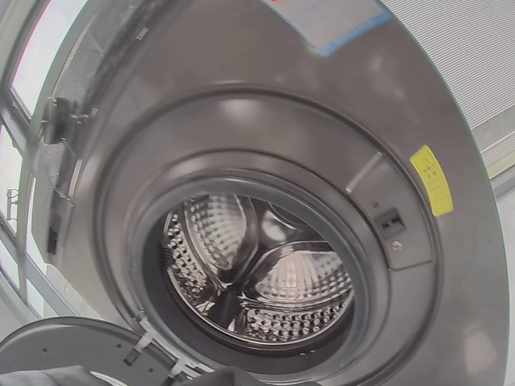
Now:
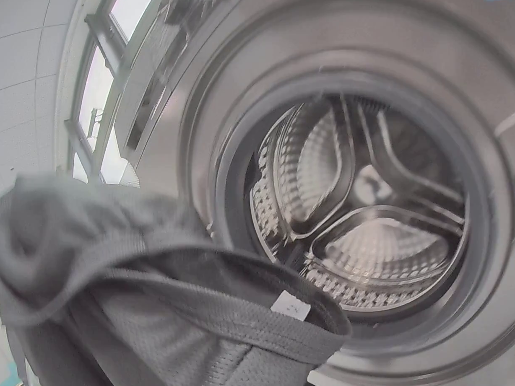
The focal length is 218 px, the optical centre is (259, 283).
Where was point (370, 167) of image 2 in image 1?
[269, 212]
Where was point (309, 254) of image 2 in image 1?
[242, 297]
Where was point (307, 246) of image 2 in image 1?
[238, 291]
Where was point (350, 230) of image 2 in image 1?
[270, 268]
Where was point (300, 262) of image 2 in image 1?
[237, 307]
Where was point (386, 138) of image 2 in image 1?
hidden
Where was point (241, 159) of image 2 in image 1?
[150, 250]
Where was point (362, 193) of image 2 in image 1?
[272, 232]
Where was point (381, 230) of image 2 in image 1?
[297, 259]
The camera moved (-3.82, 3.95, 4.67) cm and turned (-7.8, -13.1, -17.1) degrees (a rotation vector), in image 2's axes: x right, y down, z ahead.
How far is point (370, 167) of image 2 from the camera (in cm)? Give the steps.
Match in image 1: (269, 212)
Lens distortion: too large to triangulate
Depth by eye ≈ 37.4 cm
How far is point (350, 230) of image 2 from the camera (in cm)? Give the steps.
Match in image 1: (270, 268)
Lens distortion: too large to triangulate
Depth by eye ≈ 49.3 cm
